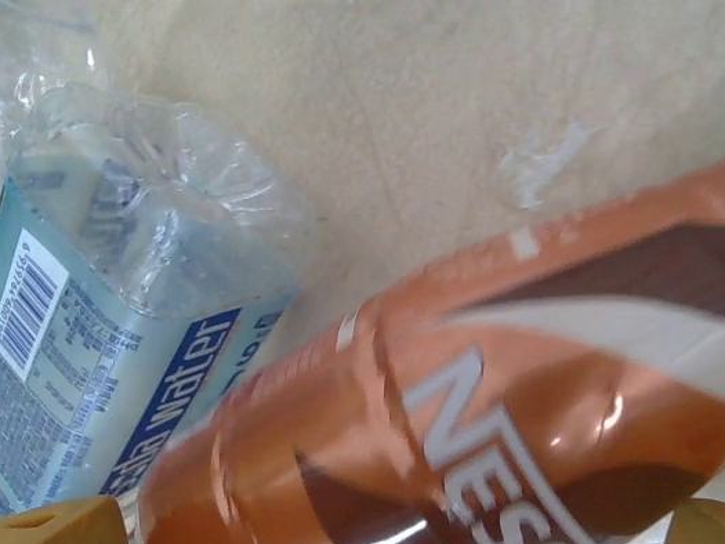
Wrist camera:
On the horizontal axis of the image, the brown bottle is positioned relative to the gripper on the right.
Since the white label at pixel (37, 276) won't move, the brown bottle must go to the left in the image to meet it.
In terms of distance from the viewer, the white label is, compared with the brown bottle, farther.
